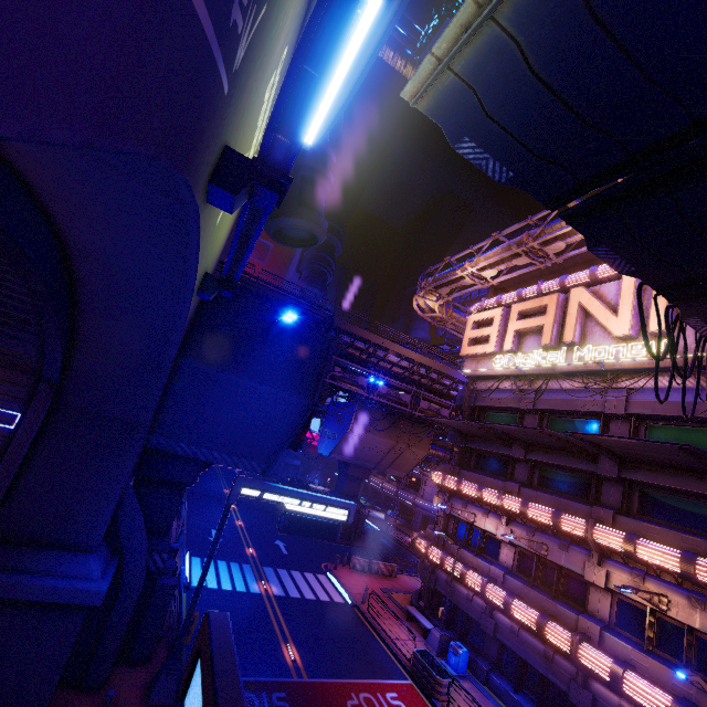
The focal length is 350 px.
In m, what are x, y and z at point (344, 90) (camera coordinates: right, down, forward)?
(-0.24, -6.80, 9.12)

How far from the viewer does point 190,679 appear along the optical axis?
408 centimetres

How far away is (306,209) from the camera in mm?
13742

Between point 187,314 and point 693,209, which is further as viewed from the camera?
point 187,314

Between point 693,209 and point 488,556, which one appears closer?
point 693,209

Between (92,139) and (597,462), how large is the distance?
21441 mm

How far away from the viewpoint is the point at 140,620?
43.0 feet

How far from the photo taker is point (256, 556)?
26.1 m

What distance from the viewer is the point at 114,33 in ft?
3.96

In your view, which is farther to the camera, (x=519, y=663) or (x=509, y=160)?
(x=519, y=663)

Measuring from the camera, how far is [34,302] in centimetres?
784

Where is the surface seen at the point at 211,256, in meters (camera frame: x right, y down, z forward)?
(-3.50, -2.39, 8.73)

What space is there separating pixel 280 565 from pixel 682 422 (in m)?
25.5

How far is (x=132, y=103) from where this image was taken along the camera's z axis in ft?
5.02

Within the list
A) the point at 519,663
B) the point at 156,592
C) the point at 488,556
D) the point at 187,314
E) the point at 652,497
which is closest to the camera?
the point at 187,314

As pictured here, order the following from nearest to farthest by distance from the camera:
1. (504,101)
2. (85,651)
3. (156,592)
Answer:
(504,101), (85,651), (156,592)

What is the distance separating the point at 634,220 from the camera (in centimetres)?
734

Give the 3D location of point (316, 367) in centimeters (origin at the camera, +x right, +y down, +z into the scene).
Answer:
(-142, 53, 1356)

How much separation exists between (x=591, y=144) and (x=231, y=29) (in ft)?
20.5

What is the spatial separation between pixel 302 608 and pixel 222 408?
15.1 meters

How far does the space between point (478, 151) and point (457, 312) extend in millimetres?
30356

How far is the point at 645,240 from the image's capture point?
305 inches

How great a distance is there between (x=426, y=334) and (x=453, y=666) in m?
59.3
